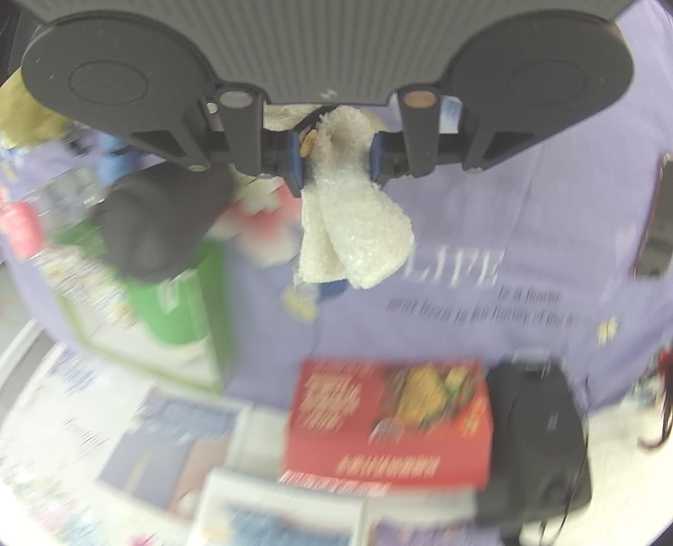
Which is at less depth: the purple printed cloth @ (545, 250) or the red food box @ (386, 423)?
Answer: the purple printed cloth
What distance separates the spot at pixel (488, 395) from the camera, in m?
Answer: 0.321 metres
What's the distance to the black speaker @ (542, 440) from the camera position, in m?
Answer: 0.243 metres
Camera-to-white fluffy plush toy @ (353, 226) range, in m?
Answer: 0.118 metres
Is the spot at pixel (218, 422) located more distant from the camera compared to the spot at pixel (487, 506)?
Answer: yes
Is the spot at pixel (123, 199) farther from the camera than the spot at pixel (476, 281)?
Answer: no
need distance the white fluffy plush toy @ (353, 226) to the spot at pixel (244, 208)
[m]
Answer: 0.197 metres
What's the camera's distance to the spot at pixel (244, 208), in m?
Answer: 0.290 metres
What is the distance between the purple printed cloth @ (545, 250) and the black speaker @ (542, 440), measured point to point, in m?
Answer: 0.207 metres
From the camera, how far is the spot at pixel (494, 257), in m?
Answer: 0.269 metres
